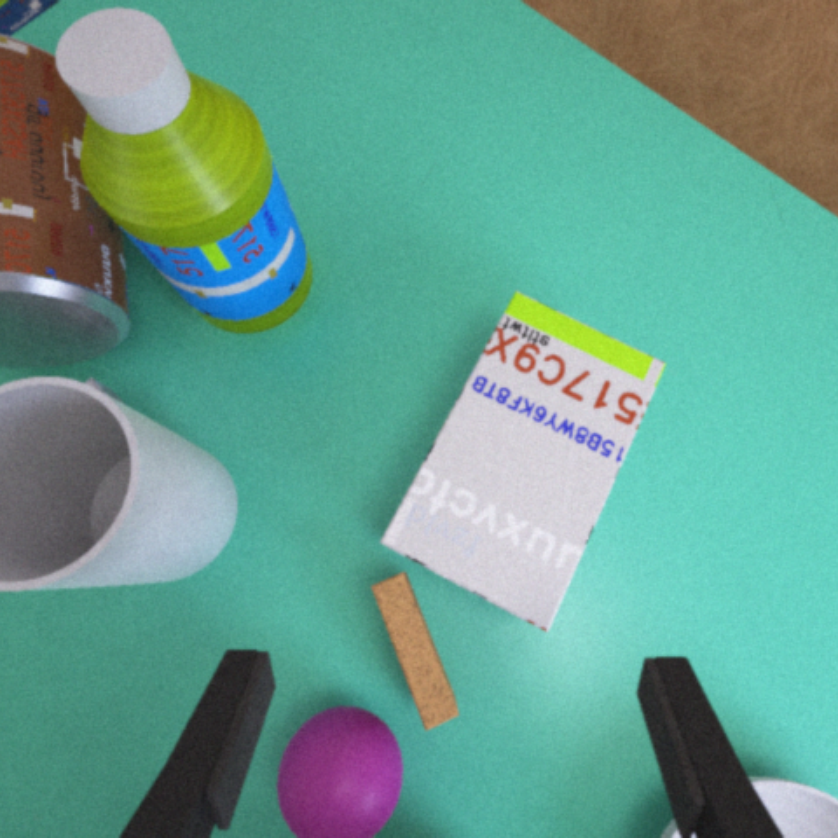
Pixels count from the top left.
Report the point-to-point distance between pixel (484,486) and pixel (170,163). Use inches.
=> 5.6
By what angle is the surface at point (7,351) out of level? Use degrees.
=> 90
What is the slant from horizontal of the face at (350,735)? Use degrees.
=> 50
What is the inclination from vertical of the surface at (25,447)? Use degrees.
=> 0
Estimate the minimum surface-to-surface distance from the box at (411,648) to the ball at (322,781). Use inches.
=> 0.5
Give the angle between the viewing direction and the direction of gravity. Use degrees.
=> 15
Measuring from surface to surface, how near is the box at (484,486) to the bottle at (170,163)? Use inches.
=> 3.5
